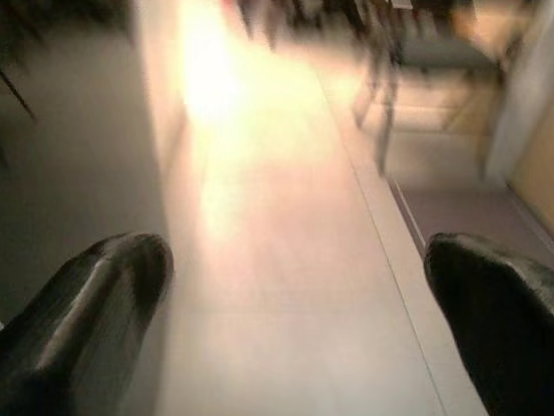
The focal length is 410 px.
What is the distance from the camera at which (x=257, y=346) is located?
914 mm

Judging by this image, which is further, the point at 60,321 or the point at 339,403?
the point at 339,403

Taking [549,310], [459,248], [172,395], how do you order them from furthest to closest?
1. [172,395]
2. [459,248]
3. [549,310]

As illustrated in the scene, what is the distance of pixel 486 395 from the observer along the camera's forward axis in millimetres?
75

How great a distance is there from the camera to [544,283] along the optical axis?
6.9 cm

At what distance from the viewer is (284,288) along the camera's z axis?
1.030 metres

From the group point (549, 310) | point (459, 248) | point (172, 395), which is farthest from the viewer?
point (172, 395)

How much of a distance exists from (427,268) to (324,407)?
0.833 meters

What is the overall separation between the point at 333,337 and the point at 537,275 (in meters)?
0.915

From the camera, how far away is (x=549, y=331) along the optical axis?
6.3 centimetres

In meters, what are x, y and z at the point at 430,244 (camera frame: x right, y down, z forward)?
(0.041, 0.010, 0.109)

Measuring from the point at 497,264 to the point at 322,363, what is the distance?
2.895ft

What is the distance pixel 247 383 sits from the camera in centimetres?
85.9

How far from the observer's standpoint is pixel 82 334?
0.065 m

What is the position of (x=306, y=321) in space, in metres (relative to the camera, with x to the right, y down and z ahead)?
(0.069, 0.269, 0.964)

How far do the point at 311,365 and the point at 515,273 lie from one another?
0.882 metres

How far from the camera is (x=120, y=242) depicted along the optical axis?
86 mm

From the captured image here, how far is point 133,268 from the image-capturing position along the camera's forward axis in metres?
0.084

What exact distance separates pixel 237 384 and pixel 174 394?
13.1 cm

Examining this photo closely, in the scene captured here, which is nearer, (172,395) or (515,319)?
(515,319)

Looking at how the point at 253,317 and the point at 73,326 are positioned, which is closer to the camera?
the point at 73,326

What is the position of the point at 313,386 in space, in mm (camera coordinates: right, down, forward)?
(77, 380, 859)

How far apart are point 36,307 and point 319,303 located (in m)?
0.971
